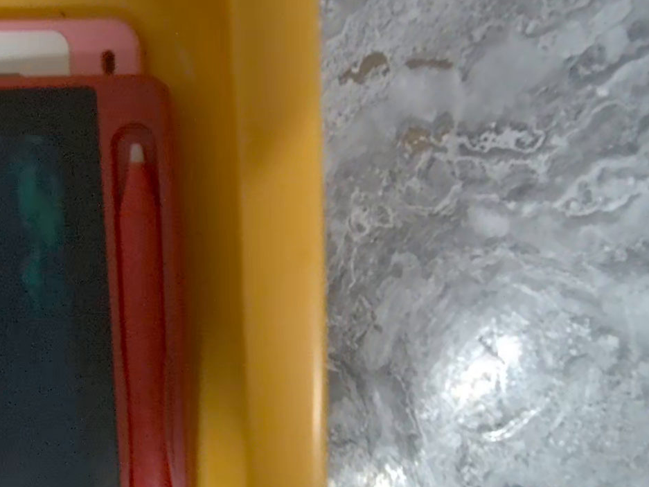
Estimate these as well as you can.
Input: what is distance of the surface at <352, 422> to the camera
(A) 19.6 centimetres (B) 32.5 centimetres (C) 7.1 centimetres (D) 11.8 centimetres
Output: (D) 11.8 centimetres
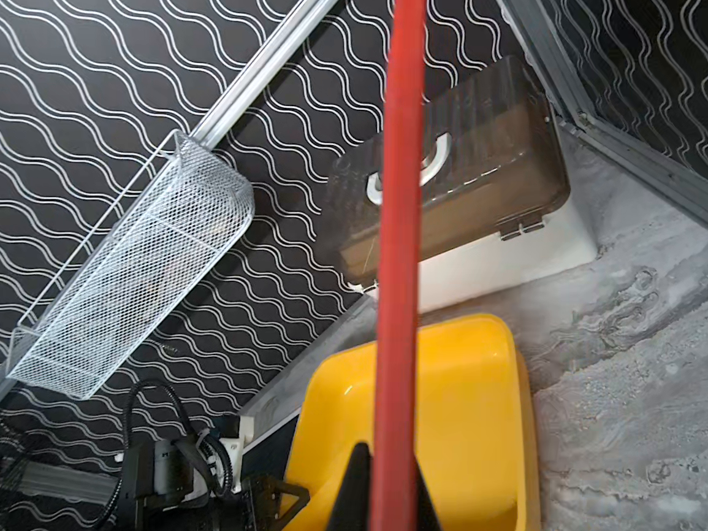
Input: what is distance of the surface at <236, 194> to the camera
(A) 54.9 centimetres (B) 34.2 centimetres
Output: (A) 54.9 centimetres
